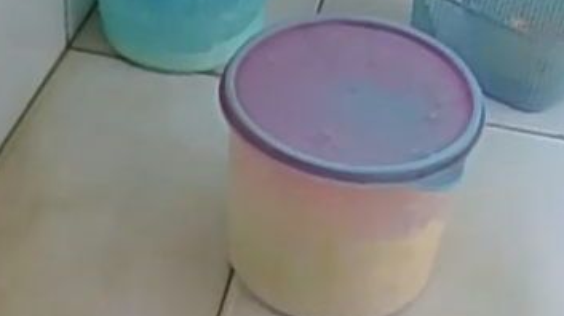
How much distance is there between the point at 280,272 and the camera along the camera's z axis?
0.687 meters

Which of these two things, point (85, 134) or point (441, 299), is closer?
point (441, 299)

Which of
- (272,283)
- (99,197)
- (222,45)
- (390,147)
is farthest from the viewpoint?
(222,45)

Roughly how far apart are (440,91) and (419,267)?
0.380ft

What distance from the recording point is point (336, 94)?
647mm

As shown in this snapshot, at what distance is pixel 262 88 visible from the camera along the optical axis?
641 mm

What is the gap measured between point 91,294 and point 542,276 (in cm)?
32.0

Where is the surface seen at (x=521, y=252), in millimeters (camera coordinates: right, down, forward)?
(174, 69, 746)

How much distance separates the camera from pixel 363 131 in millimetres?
623

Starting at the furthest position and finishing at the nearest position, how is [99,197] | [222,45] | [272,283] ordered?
[222,45] → [99,197] → [272,283]

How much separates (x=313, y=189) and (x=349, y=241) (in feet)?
0.170

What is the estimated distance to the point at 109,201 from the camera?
0.794 m

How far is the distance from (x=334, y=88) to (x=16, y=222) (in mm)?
273

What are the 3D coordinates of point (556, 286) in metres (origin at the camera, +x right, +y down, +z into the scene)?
(0.197, 0.092, 0.735)

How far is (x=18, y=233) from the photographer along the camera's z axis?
756 mm

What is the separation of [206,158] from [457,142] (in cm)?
25.8

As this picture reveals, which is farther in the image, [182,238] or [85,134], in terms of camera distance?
[85,134]

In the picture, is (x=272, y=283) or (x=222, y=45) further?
(x=222, y=45)

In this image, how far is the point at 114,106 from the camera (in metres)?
0.879

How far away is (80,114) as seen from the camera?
868 mm

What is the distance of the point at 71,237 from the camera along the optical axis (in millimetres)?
764

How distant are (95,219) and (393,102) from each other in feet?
0.863

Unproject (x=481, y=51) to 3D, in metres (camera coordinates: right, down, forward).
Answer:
(0.171, -0.091, 0.874)
